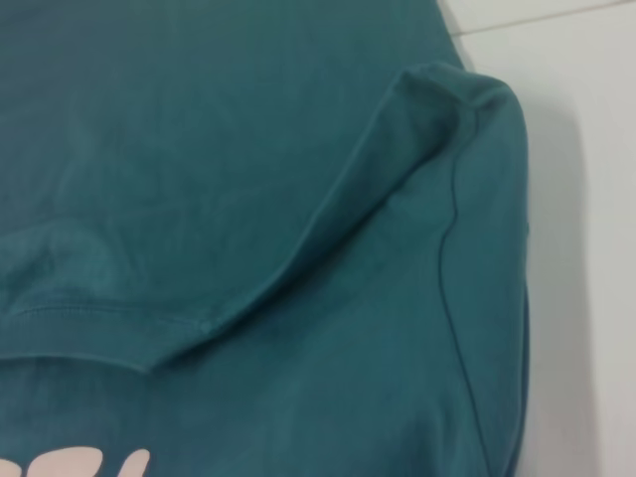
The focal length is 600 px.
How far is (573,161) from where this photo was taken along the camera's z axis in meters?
0.259

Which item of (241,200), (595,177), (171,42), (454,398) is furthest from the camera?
(171,42)

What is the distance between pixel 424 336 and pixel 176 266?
4.94 inches

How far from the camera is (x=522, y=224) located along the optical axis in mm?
241

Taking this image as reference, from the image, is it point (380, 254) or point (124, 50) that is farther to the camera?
point (124, 50)

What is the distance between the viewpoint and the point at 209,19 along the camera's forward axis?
0.382m

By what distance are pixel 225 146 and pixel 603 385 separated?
0.689 ft

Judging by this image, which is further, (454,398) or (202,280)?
(202,280)

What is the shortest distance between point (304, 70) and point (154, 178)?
10.1 cm

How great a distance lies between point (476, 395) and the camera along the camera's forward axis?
21.3cm

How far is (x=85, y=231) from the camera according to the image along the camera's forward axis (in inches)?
12.25

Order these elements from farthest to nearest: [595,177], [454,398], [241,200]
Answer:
[241,200]
[595,177]
[454,398]

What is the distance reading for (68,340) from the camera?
0.919 feet

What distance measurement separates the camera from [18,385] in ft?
0.910

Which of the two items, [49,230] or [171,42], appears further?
[171,42]

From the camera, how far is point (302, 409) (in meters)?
0.229

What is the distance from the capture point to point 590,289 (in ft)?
0.749

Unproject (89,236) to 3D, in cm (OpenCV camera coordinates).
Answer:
(-11.9, -0.2, 30.9)

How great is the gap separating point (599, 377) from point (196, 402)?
0.504 ft

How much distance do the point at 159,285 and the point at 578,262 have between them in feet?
0.601

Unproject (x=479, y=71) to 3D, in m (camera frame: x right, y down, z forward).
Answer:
(0.077, -0.083, 0.298)

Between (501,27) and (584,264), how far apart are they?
14.2 cm

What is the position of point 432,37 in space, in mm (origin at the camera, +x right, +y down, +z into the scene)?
(57, -106, 316)
